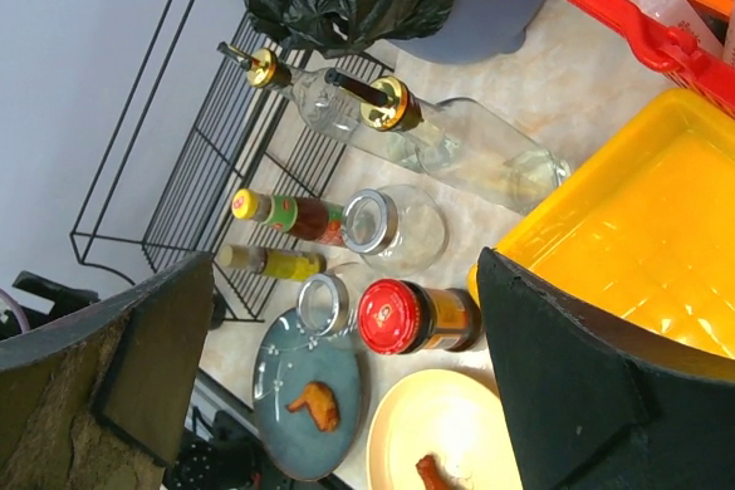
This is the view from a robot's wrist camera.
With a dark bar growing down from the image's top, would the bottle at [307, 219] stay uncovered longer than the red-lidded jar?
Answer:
No
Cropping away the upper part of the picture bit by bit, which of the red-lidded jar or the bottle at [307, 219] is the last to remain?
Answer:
The red-lidded jar
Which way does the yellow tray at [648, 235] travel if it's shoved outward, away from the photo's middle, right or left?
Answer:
Right
